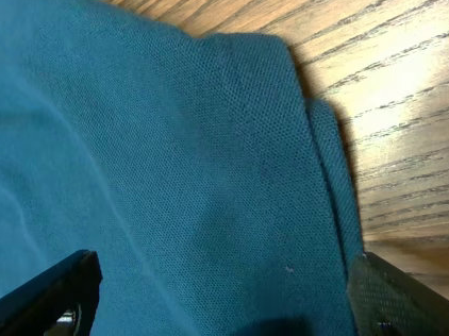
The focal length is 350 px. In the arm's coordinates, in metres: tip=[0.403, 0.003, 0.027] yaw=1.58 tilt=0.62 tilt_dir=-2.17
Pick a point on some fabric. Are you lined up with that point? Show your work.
Fabric: pixel (104, 134)
Spot straight below the gripper: (265, 237)
Gap right in the image ≈ -0.074 m
Gap up in the image ≈ 0.034 m
Image right, in the arm's axes = (cos(yaw), sin(yaw)) = (cos(1.58), sin(1.58)) = (-0.009, 1.000)
Image up, in the arm's axes = (-sin(yaw), cos(yaw)) = (-1.000, -0.009)
Move = gap right × image right + gap up × image up = -0.074 × (-0.009, 1.000) + 0.034 × (-1.000, -0.009) = (-0.033, -0.074) m
Target = tip + move = (0.403, 0.003) + (-0.033, -0.074) = (0.370, -0.071) m
Length of the move = √((-0.033)² + (-0.074)²) = 0.081 m
Lined up (within 0.02 m)? 0.081 ≥ 0.02, so no
